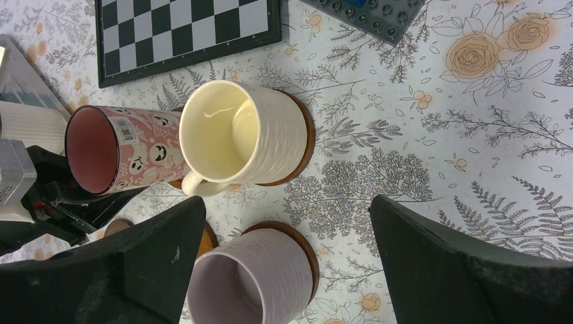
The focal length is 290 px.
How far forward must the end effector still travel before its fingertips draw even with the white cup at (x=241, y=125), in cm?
16.2 centimetres
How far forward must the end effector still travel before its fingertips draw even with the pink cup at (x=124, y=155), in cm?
9.4 centimetres
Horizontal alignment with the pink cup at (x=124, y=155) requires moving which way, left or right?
left
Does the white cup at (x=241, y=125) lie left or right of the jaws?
left
